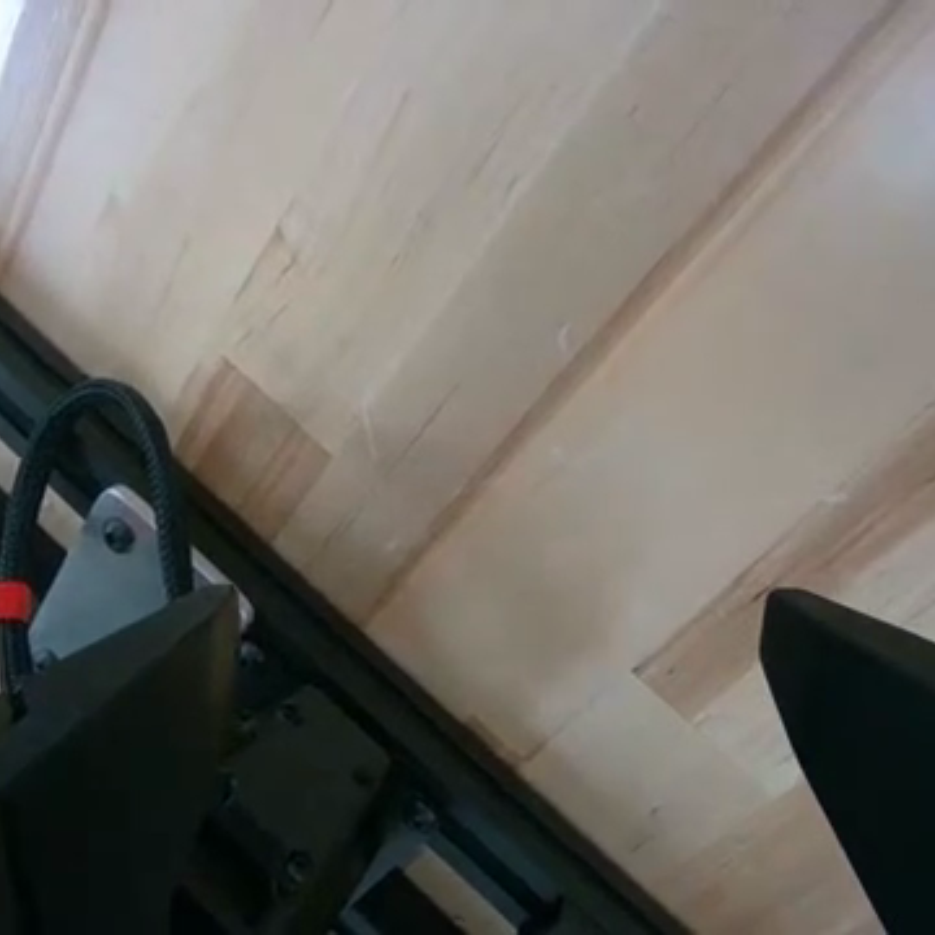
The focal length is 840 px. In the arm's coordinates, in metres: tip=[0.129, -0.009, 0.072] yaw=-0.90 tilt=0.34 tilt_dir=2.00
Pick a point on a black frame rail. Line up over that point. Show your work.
Black frame rail: pixel (505, 840)
Going straight down, the gripper lands at: (600, 461)
Error right in the image ≈ -0.016 m
Error up in the image ≈ -0.093 m
Image right, in the arm's axes = (cos(yaw), sin(yaw)) = (cos(-0.90), sin(-0.90)) = (0.622, -0.783)
Image up, in the arm's axes = (-sin(yaw), cos(yaw)) = (0.783, 0.622)
Move = error right × image right + error up × image up = -0.016 × (0.622, -0.783) + (-0.093) × (0.783, 0.622) = (-0.083, -0.045) m
Goal = tip + move = (0.129, -0.009) + (-0.083, -0.045) = (0.046, -0.054) m
Length of the move = √((-0.083)² + (-0.045)²) = 0.094 m
Lined up before moving (within 0.02 m)? 0.094 ≥ 0.02, so no
